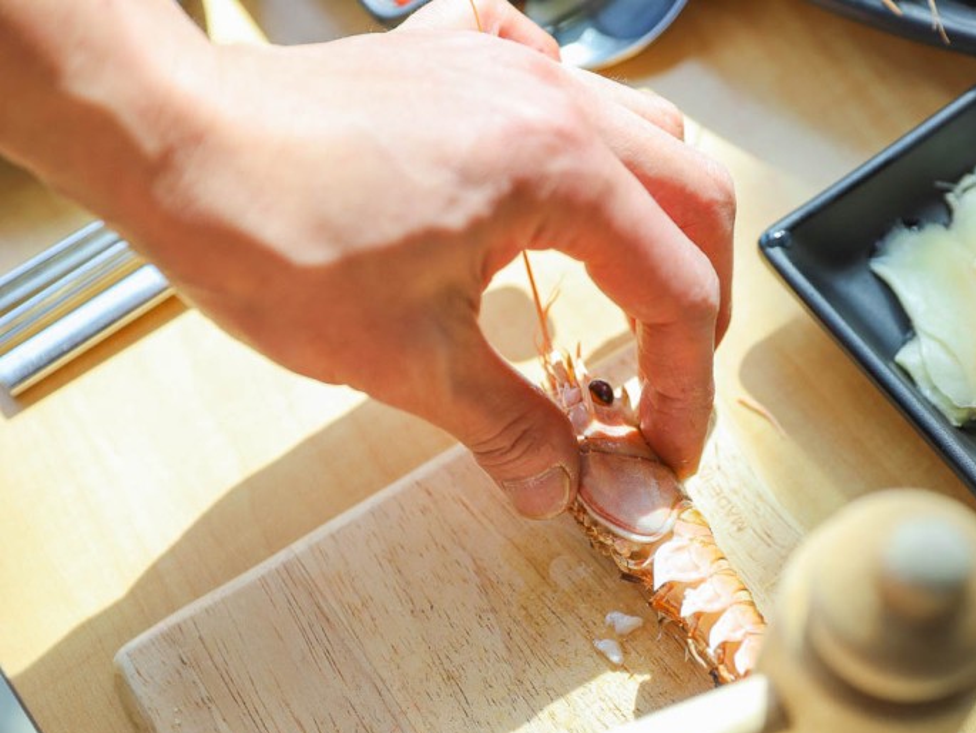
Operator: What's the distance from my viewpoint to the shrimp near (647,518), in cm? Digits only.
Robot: 40
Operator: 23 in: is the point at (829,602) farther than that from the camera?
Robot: No
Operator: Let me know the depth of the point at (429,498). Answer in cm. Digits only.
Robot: 42
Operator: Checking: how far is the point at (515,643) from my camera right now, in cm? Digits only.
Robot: 40
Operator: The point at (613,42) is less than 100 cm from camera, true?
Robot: Yes
